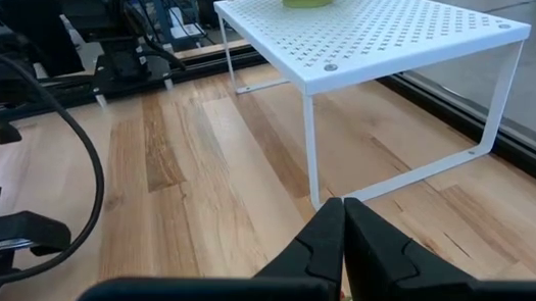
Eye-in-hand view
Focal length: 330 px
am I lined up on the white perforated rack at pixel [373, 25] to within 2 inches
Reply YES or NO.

NO

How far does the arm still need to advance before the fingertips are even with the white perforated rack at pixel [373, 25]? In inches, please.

10 inches ahead.

